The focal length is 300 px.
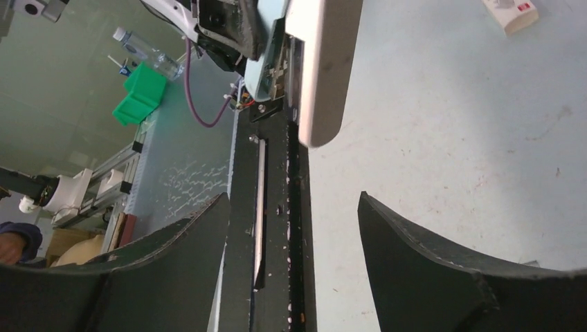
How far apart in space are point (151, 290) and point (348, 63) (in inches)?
5.14

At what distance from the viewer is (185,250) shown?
8.8cm

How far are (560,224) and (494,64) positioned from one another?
0.17 metres

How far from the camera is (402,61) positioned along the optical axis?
383mm

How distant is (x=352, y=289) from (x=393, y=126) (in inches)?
7.44

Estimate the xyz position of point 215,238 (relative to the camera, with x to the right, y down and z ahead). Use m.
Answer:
(-0.033, 0.029, 0.121)

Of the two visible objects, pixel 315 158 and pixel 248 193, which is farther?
pixel 248 193

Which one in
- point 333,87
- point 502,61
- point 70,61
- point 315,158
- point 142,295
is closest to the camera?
point 142,295

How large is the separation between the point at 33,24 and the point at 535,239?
1.67 meters

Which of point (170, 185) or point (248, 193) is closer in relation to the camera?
point (248, 193)

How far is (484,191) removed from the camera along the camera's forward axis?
0.27m

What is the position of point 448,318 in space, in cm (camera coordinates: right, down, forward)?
(3.3, 3.3, 6.3)

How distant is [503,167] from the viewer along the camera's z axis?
0.873 ft

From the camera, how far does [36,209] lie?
86.9 cm

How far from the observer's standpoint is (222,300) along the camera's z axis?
15.97 inches

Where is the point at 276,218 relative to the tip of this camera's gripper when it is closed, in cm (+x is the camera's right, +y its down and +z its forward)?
(-2.5, 5.5, 26.0)

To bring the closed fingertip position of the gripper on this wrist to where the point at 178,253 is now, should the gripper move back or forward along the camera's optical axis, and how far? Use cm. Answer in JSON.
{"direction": "back", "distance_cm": 6.6}

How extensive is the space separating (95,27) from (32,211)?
0.80 m

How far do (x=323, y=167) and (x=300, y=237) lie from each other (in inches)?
3.79

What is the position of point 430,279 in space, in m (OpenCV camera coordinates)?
(0.032, 0.027, 0.070)

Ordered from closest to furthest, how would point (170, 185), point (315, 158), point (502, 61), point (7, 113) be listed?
point (502, 61) → point (315, 158) → point (170, 185) → point (7, 113)

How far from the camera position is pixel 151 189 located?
2.229 feet

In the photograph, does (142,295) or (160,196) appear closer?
(142,295)

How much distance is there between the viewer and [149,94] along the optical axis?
0.84 meters

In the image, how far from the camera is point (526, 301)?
0.149 ft

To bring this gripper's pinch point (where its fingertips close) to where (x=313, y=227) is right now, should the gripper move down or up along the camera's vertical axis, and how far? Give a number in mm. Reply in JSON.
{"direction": "down", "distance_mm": 58}

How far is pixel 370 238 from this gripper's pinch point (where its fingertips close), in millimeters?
44
